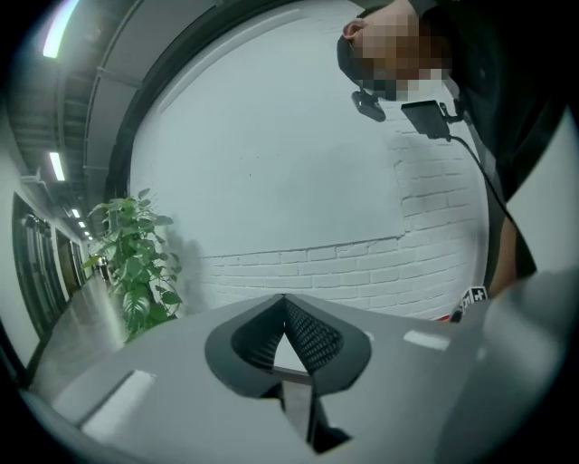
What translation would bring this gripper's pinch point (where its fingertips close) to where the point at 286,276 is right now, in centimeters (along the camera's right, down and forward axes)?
(-2.0, 14.6, 48.0)

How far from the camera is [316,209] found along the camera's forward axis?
0.507m

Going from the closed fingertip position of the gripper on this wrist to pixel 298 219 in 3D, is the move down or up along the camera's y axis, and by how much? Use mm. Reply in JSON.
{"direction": "up", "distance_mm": 101}

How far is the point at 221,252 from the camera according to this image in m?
0.670

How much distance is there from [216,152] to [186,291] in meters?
0.972

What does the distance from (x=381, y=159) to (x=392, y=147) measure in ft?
0.239

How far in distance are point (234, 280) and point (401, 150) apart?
3.113 feet

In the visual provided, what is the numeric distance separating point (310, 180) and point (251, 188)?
0.826 ft

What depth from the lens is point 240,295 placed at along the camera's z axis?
26.93 inches

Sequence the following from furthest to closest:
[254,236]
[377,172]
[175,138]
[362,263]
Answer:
[175,138], [254,236], [362,263], [377,172]

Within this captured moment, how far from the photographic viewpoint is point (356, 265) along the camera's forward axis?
499mm

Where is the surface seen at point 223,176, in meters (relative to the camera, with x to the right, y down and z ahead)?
(-0.314, -0.269, 0.597)

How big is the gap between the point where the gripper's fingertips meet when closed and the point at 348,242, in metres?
0.441

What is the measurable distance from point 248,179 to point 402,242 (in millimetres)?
677

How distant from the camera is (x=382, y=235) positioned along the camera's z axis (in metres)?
0.453

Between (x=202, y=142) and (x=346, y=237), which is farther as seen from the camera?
(x=202, y=142)

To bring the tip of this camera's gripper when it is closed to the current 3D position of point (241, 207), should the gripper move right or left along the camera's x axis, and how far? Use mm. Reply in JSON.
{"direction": "left", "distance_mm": 225}

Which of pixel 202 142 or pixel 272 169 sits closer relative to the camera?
pixel 272 169

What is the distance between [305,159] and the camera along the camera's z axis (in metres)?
0.484

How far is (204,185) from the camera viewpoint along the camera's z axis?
642 mm

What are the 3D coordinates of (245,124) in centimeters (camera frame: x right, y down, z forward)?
(-20.2, -49.9, 52.5)

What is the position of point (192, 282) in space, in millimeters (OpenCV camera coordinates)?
(-667, 347, 797)

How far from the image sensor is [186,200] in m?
0.702

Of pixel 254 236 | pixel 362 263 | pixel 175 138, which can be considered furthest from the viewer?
pixel 175 138

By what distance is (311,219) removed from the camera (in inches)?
20.35

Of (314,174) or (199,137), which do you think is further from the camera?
(199,137)

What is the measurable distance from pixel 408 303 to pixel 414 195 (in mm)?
439
